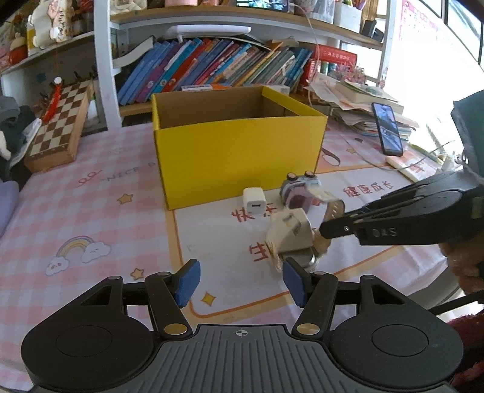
(1) Which one is closer to the lens, the chessboard box @ (60,130) or the open yellow cardboard box @ (239,157), in this image?
Solution: the open yellow cardboard box
(2) Guess how far the watch is from the lens.
Solution: 20.4 cm
(3) Jaw opening for the white charger cube?
Solution: 3.1 cm
(4) Is the pink patterned mat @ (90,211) or is the phone the farther one from the camera?
Solution: the phone
(5) I'd like to know the distance between the white charger cube @ (255,200) and the open yellow cardboard box @ (239,157).
Solution: 5.9 cm
